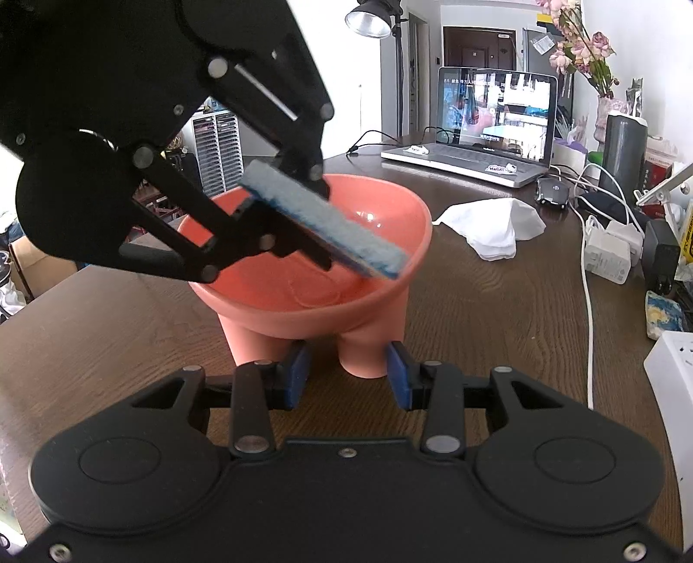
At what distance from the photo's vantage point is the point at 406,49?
3158 mm

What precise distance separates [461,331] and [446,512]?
177mm

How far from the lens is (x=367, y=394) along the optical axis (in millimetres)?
165

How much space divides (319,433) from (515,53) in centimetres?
533.2

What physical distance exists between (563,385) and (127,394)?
0.266m

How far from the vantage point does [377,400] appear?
0.161m

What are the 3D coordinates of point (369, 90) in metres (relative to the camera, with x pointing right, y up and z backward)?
(0.240, 1.918, -3.020)

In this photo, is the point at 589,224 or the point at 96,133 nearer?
the point at 96,133

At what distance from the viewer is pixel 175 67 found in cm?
7.9

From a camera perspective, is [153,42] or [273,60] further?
[273,60]

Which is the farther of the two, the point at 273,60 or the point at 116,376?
the point at 116,376

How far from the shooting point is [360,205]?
19.6 centimetres

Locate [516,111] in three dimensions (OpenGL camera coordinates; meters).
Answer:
(0.384, 0.366, -0.594)

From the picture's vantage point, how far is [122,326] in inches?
8.48

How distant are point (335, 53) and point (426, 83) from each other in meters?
1.578

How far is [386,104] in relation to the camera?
311.1cm

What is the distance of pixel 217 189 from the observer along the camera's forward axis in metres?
2.872

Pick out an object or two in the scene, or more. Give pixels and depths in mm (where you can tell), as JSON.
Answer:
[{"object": "flat blue sponge", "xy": [329, 225], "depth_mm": 108}, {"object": "dark cylinder", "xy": [624, 152]}, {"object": "crumpled white cloth", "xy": [490, 230], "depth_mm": 294}, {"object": "open laptop", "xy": [494, 126], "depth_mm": 653}, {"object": "dark wooden table", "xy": [498, 329], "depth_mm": 201}, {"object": "white cable", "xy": [589, 311]}]
